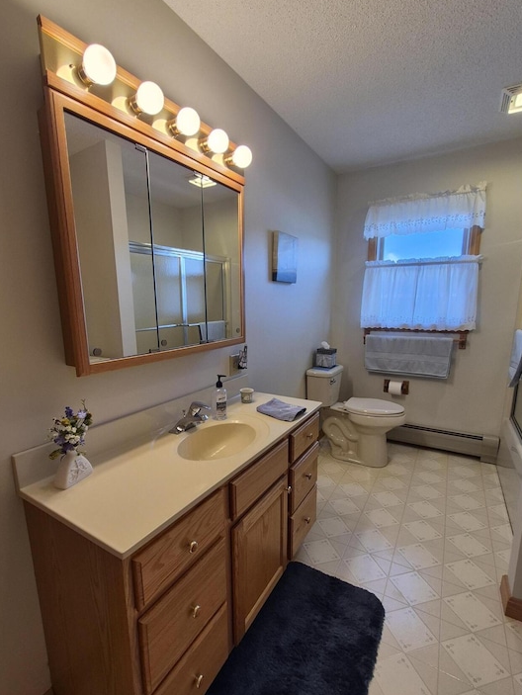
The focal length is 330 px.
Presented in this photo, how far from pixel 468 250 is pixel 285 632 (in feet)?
9.11

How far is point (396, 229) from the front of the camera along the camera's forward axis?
2.83 meters

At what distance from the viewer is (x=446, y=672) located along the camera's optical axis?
46.6 inches

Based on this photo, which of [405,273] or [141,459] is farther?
[405,273]

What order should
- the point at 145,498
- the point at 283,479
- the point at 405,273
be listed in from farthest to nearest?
1. the point at 405,273
2. the point at 283,479
3. the point at 145,498

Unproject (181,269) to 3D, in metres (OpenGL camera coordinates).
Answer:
(-0.34, 0.33, -1.41)

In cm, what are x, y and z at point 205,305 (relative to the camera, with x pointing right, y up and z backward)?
(-26, 19, -153)

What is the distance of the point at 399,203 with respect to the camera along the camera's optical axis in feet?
9.24

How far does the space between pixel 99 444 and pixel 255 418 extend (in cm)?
65

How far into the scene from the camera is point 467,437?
278cm

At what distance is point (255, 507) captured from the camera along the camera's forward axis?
119 centimetres

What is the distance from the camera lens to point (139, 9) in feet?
3.95

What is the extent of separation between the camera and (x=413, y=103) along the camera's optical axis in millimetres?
2012

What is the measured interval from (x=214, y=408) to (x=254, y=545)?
23.7 inches

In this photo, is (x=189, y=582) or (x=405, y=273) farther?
(x=405, y=273)

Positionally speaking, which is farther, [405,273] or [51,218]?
[405,273]

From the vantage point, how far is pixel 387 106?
203 cm

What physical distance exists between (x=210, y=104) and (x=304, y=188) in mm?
1082

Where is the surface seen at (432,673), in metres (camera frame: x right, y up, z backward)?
(0.62, -1.19, -1.18)

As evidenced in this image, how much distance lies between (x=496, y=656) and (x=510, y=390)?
1.86 m

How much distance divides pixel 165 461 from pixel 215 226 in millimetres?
1071

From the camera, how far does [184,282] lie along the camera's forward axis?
1.43m

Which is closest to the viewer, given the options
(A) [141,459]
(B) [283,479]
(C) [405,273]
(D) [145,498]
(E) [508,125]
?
(D) [145,498]
